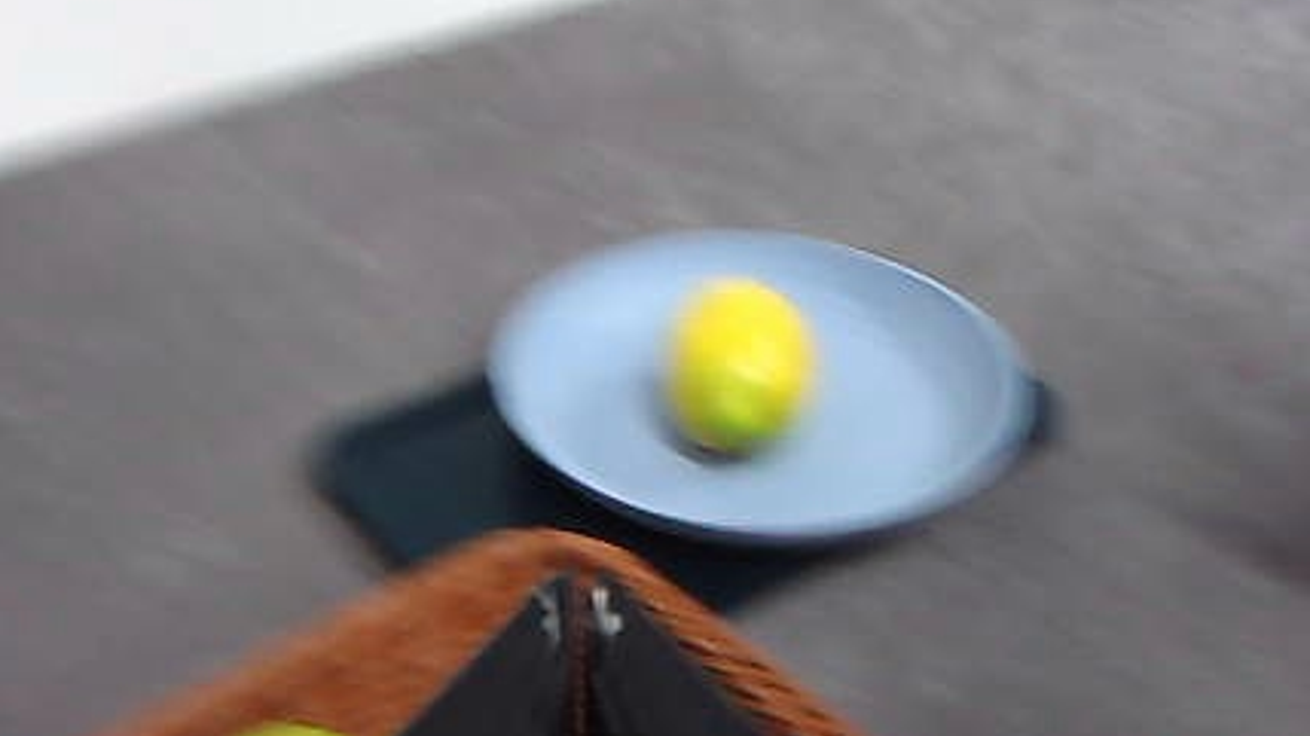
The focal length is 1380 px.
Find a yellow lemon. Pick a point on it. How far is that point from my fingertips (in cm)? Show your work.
Where the fingertips would meet: at (577, 623), depth ≈ 13.3 cm
Yellow lemon: at (740, 364), depth ≈ 51.3 cm
Forward = object depth − fingertip depth = 51.3 − 13.3 = 38.0 cm
Right of the fingertips ≈ 6.0 cm
Down from the fingertips ≈ -1.9 cm
Distance = √(forward² + right² + down²) = √(38.0² + 6.0² + (-1.9)²) = 38.5 cm
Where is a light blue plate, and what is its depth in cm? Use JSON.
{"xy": [923, 410], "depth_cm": 55.7}
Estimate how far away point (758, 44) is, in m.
0.925
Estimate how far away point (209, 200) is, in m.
0.761
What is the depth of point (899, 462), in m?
0.533
